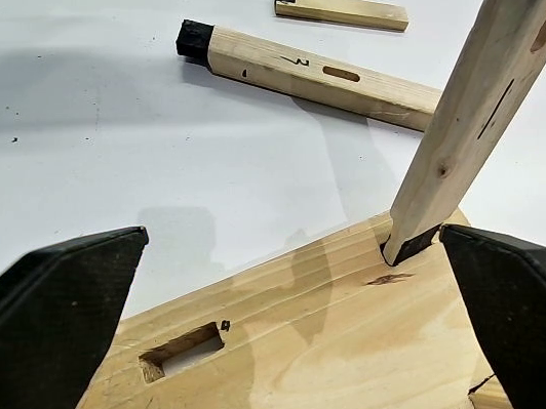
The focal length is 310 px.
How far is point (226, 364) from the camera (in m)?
0.15
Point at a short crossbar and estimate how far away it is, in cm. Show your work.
Position in the image: (343, 10)
Endpoints: (274, 1), (407, 19)
Size in pixels = √((407 − 274)² + (19 − 1)²) = 134 px
Real size ≈ 13.5 cm
Depth = focal length × real size ÷ size in pixels = 310 × 13.5 ÷ 134 = 31.2 cm
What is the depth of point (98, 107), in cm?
22.8
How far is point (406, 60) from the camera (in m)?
0.30
